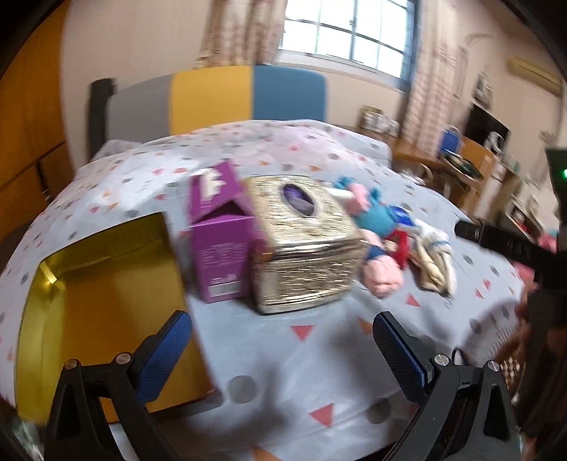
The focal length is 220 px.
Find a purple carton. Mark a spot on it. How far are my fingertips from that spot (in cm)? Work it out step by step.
Where the fingertips would meet: at (280, 304), depth ≈ 13.1 cm
Purple carton: at (221, 213), depth ≈ 19.9 cm
Ahead = object depth - fingertip depth = 19.9 - 13.1 = 6.8 cm
Right of the fingertips ≈ -5.6 cm
Down from the fingertips ≈ -6.7 cm
Total distance = √(ahead² + right² + down²) = √(6.8² + (-5.6)² + (-6.7)²) = 11.1 cm
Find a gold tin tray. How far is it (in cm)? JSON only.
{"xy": [107, 292], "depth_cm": 25.0}
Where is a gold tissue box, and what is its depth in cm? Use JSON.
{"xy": [310, 256], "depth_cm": 21.2}
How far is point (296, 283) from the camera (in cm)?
22.9
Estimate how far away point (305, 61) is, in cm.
98.4
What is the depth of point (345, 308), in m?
0.277
